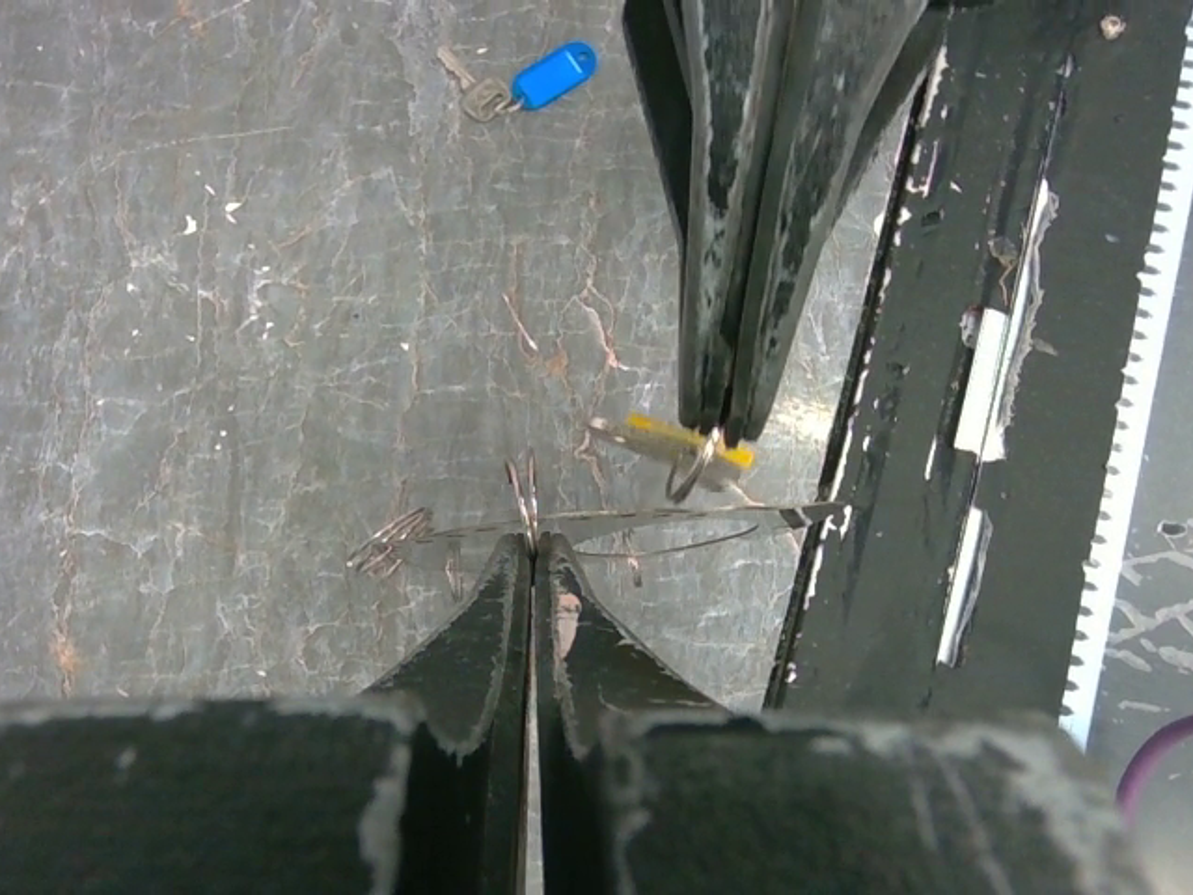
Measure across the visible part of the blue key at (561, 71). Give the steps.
Physical size ~ 5.0 cm
Opposite edges: (515, 99), (595, 52)
Apparent size = sqrt((595 - 515)**2 + (99 - 52)**2) = 93 px
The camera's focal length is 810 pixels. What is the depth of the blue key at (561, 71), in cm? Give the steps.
Distance = focal length * physical size / apparent size = 810 * 5.0 / 93 = 43.5 cm
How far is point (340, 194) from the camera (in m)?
0.426
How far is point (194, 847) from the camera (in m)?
0.030
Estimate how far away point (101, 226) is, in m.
0.438
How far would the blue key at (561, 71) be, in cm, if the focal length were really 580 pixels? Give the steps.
Distance = focal length * physical size / apparent size = 580 * 5.0 / 93 = 31.2 cm
